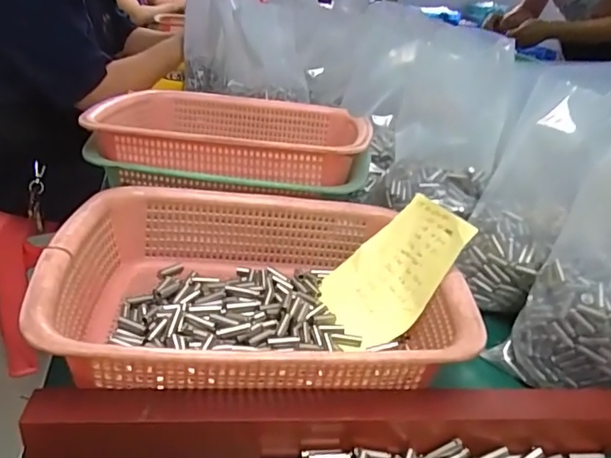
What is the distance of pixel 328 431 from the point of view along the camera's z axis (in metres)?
0.32

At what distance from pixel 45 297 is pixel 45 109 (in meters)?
0.83

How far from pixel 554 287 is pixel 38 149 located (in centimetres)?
104.1

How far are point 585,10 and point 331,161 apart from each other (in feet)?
4.27

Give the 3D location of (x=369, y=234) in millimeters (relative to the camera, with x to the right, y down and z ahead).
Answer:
(63, 5, 500)

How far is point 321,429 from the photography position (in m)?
0.32

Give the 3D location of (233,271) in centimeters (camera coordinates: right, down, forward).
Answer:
(-6.8, 4.1, 48.5)

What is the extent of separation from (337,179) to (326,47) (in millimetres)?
430

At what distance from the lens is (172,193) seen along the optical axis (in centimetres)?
46.4

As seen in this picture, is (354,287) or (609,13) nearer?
(354,287)

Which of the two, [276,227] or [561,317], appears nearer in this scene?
[561,317]

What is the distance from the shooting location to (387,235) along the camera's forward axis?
477 millimetres

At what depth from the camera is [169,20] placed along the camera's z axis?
1.49 meters

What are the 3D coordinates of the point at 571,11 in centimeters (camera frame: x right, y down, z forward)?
(76.3, -62.3, 146.5)

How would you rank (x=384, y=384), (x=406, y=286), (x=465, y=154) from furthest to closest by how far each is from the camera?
1. (x=465, y=154)
2. (x=406, y=286)
3. (x=384, y=384)

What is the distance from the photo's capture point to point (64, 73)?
95.1 centimetres

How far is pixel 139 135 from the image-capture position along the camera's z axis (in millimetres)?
483

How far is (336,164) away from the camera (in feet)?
1.64

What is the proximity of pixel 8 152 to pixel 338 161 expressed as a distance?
2.893ft

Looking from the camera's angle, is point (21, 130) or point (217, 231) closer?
point (217, 231)

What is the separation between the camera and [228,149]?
48.2 centimetres

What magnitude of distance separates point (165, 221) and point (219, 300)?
0.333ft

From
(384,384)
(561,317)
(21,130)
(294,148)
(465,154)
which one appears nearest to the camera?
(384,384)
